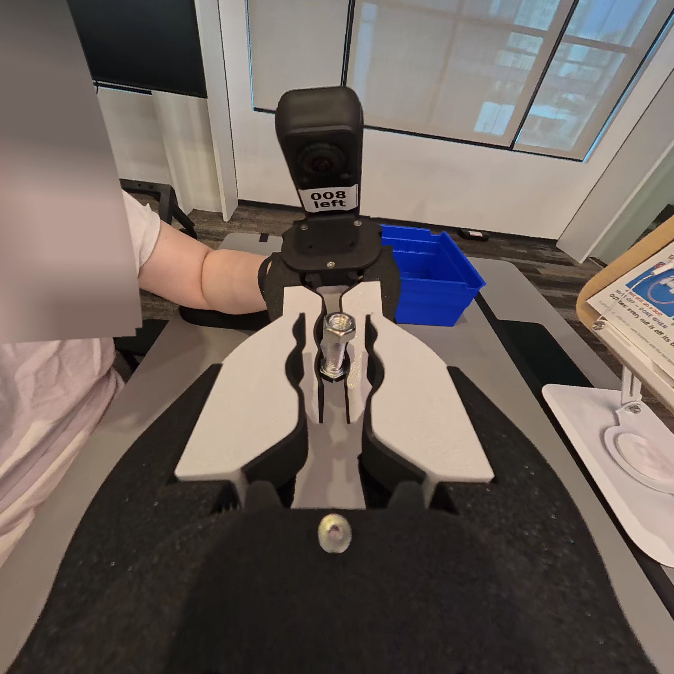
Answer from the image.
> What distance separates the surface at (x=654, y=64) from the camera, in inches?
Around 83.6 inches.
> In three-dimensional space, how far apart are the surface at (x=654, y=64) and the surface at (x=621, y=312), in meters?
I'd say 3.390 meters.
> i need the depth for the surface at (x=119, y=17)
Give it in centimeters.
Around 106.5 centimeters.
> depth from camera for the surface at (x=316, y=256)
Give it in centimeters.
20.0 centimeters, roughly.
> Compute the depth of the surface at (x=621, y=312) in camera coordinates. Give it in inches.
Maybe 13.0 inches.
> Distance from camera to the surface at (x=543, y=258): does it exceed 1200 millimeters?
Yes
